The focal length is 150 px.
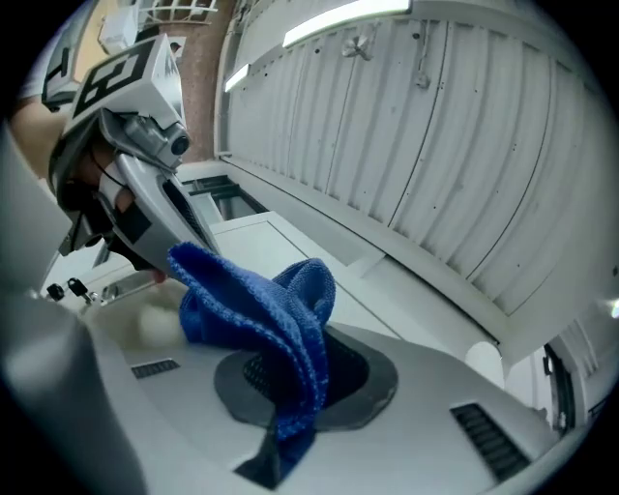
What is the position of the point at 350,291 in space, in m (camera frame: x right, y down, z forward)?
(0.042, 0.047, 0.146)

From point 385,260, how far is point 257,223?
3.196ft

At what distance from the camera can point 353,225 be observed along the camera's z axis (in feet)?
3.722

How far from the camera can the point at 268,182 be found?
1829 millimetres

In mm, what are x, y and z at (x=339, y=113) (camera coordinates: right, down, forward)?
(264, -1201, 1032)

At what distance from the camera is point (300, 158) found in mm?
1585

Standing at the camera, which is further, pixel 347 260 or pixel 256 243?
pixel 347 260

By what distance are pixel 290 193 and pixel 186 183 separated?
3433 mm

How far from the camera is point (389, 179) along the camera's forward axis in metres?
0.971

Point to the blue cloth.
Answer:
(261, 309)

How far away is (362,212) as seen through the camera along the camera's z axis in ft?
4.093

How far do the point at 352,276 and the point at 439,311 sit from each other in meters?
0.953

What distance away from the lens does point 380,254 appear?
97.1 centimetres

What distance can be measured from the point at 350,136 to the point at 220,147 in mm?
4068

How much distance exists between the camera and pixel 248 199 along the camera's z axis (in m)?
2.322

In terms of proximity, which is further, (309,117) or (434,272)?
(309,117)

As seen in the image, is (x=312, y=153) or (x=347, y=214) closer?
(x=347, y=214)

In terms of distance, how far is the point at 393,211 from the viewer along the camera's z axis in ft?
3.389
